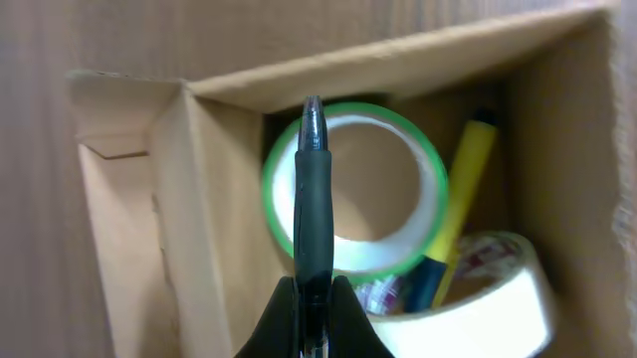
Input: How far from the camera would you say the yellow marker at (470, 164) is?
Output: 16.7 centimetres
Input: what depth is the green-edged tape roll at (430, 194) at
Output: 15.5 centimetres
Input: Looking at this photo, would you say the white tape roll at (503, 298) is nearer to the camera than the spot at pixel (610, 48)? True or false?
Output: False
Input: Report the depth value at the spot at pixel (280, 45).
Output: 21.1 centimetres
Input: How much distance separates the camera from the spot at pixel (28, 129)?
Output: 27.0 centimetres
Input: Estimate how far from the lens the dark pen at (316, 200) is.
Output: 9.3 centimetres
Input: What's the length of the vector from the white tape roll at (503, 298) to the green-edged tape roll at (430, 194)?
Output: 5.6 centimetres
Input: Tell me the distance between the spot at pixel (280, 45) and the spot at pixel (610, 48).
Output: 17.0 centimetres
